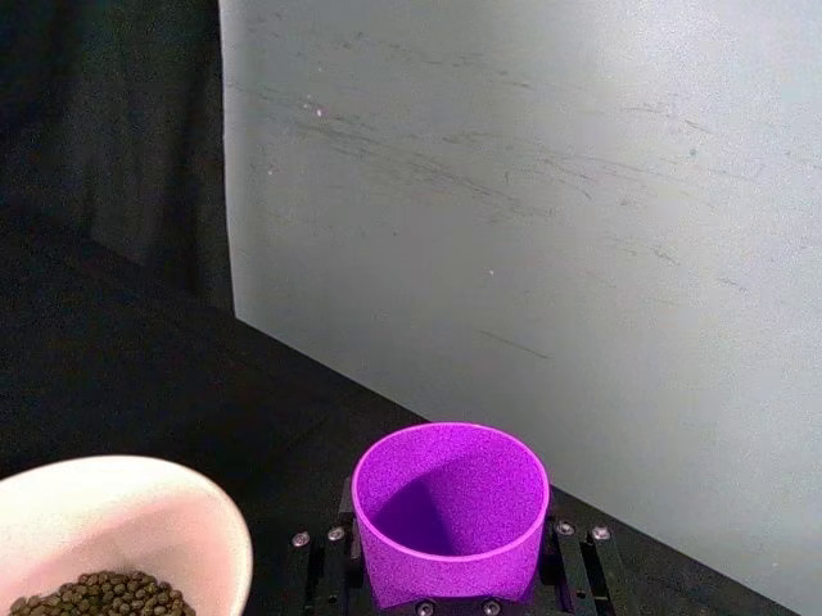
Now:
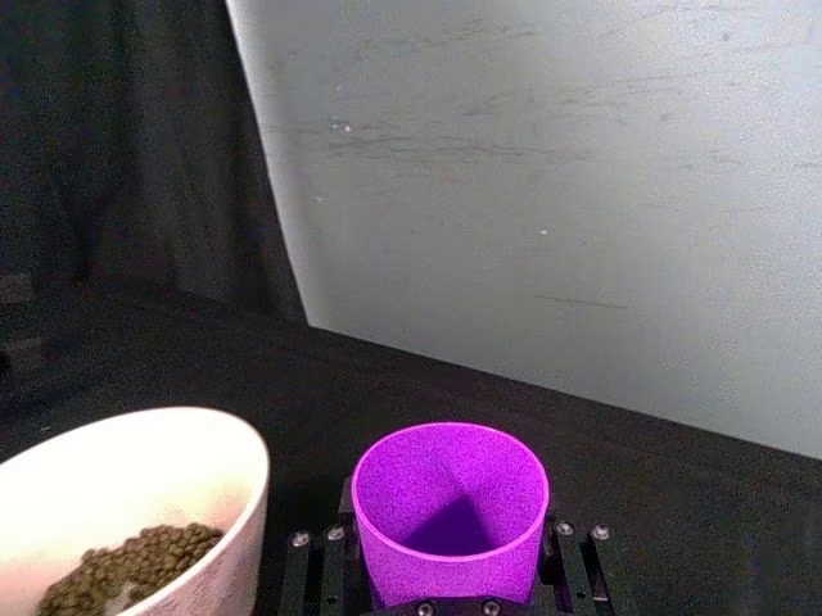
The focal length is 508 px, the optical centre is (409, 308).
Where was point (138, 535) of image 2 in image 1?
[76, 581]
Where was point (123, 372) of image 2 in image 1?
[39, 348]
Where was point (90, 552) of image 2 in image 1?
[21, 601]
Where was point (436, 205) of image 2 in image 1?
[393, 217]
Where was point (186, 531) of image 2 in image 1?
[131, 582]
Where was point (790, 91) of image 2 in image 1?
[730, 215]
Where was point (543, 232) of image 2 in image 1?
[491, 272]
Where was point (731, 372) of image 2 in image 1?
[621, 433]
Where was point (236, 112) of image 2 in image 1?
[202, 62]
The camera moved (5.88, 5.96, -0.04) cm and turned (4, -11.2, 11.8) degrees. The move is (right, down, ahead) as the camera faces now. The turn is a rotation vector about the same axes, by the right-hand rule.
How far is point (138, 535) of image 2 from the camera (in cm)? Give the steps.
In image 1: (76, 581)
Lens distortion: small
Corrected for the turn = (76, 581) rotated by (-4, 11.2, -11.8) degrees = (253, 651)
Disparity in y = 651 - 535 = 116 px
Pixels from centre = 651 - 308 = 343 px
Depth = (focal length * move down - pixels from centre * move ahead) / disparity = (508 * 5.96 - 343 * (-0.04)) / 116 = (3027.68 - (-13.72)) / 116 = 3041.4 / 116 = 26.2 cm
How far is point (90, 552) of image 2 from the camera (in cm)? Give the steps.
In image 1: (21, 601)
Lens distortion: small
Corrected for the turn = (21, 601) rotated by (-4, 11.2, -11.8) degrees = (209, 675)
Disparity in y = 675 - 552 = 123 px
Pixels from centre = 675 - 308 = 367 px
Depth = (focal length * move down - pixels from centre * move ahead) / disparity = (508 * 5.96 - 367 * (-0.04)) / 123 = (3027.68 - (-14.68)) / 123 = 3042.36 / 123 = 24.7 cm
